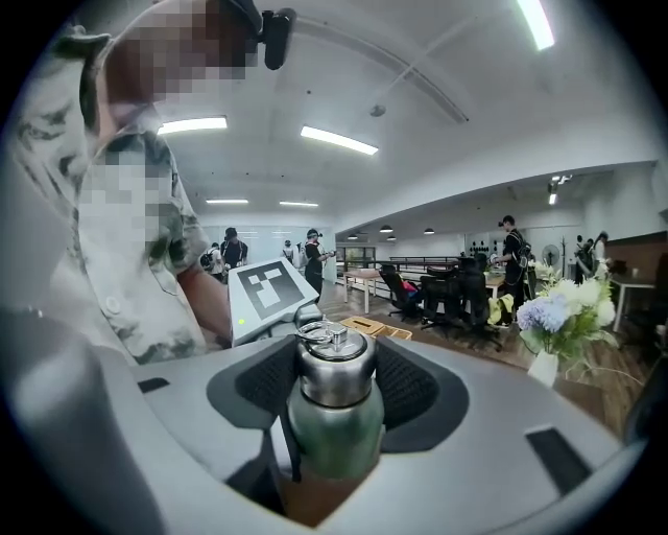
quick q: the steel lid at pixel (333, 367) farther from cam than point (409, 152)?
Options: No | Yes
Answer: No
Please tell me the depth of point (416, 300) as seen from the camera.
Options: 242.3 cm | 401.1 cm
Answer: 242.3 cm
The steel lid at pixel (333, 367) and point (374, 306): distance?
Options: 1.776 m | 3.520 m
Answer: 3.520 m
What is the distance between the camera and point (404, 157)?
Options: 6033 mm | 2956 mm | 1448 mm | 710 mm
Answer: 2956 mm
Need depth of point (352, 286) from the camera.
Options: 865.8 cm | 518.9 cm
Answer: 518.9 cm
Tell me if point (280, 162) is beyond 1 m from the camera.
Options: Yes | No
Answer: Yes
